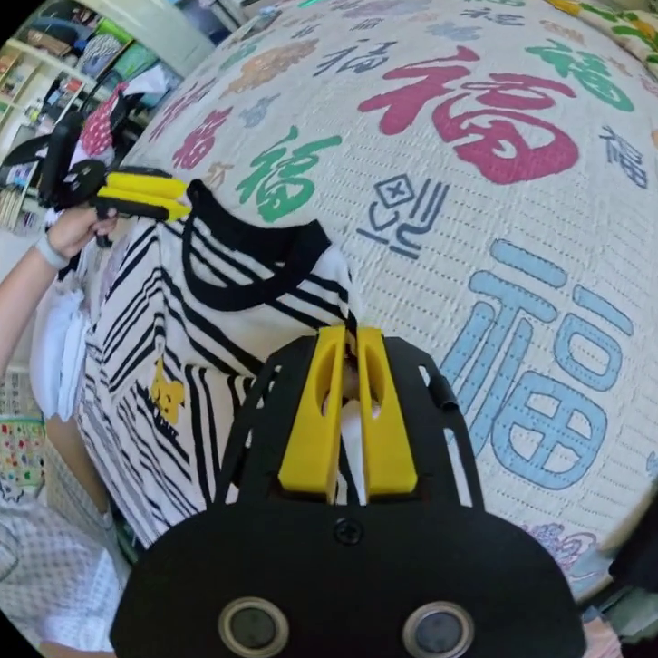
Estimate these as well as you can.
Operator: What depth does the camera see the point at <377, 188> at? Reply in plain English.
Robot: Seen from the camera, the point at <377, 188> lies at a depth of 0.156 m.
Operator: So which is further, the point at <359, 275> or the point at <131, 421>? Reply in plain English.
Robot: From the camera's viewpoint, the farther of the point at <359, 275> and the point at <131, 421> is the point at <131, 421>.
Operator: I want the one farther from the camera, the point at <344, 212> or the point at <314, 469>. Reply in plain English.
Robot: Depth comparison of the point at <344, 212> and the point at <314, 469>: the farther is the point at <344, 212>.
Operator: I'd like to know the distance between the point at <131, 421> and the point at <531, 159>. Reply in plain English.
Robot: As the crow flies, the point at <131, 421> to the point at <531, 159> is 0.455 m.
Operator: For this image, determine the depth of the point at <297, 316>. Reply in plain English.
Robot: Relative to the camera, the point at <297, 316> sits at a depth of 0.163 m.
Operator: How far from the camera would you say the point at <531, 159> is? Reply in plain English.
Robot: The point at <531, 159> lies at roughly 0.115 m from the camera.
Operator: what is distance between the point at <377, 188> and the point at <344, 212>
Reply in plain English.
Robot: Going straight from the point at <377, 188> to the point at <344, 212> covers 0.028 m.
